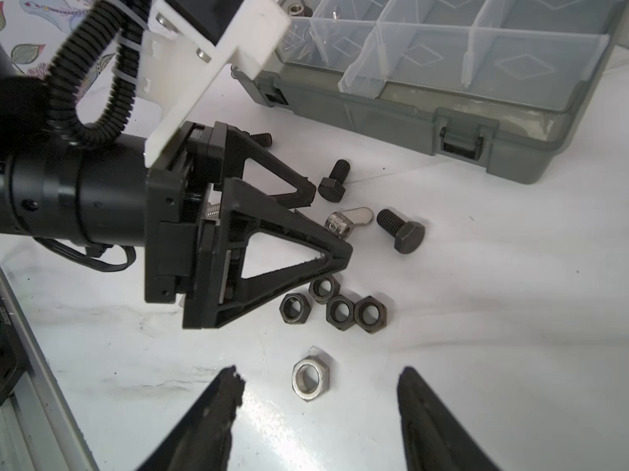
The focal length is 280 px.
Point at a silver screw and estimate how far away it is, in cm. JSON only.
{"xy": [162, 20], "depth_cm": 11.3}
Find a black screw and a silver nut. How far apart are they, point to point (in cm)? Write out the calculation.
Black screw: at (407, 231), depth ≈ 19.1 cm
Silver nut: at (301, 386), depth ≈ 19.1 cm
Gap across the image ≈ 12.2 cm
Depth gap = 19.1 - 19.1 = 0.0 cm
Straight-line distance = √(gap across the image² + depth gap²) = √(12.2² + 0.0²) = 12.2 cm
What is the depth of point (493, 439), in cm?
15.4
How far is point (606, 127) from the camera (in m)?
0.187
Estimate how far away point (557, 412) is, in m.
0.148
